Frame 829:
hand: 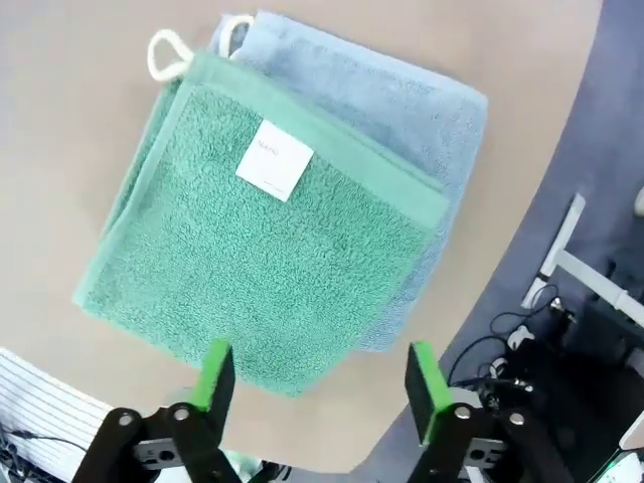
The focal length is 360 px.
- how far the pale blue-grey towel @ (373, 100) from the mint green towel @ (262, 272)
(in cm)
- 11.6 cm
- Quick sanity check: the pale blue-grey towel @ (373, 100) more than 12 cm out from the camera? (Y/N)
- Y
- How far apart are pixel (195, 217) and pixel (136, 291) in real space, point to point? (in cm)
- 5.7 cm
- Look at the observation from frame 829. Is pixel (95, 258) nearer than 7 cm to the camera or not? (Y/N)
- N
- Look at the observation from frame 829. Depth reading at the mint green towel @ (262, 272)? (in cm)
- 20.1 cm
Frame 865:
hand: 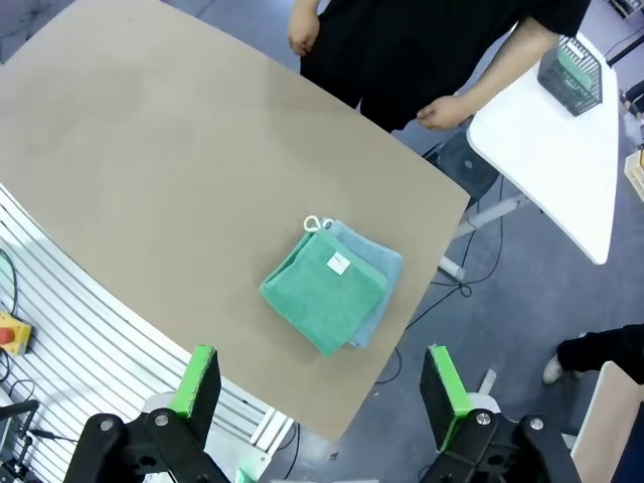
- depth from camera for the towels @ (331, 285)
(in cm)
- 61.8 cm
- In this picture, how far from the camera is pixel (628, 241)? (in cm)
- 215.4 cm
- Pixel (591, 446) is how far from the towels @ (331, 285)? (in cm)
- 108.9 cm
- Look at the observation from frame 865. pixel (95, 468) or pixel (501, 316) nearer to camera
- pixel (95, 468)
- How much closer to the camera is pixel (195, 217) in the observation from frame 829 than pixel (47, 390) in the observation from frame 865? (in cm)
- 42.0 cm
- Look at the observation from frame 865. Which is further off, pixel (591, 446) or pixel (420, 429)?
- pixel (420, 429)
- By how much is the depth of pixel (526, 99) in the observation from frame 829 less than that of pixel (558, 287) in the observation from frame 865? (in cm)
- 163.7 cm
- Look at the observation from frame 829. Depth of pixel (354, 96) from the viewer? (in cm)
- 19.6 cm
